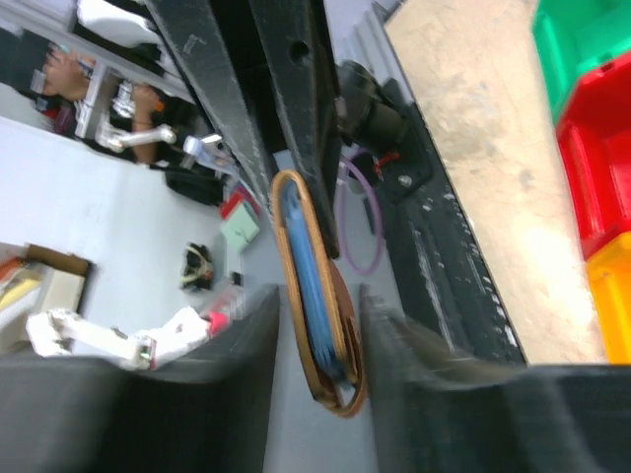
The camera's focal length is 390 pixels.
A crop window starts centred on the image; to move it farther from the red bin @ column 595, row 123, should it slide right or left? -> Left
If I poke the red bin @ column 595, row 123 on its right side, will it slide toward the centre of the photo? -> Yes
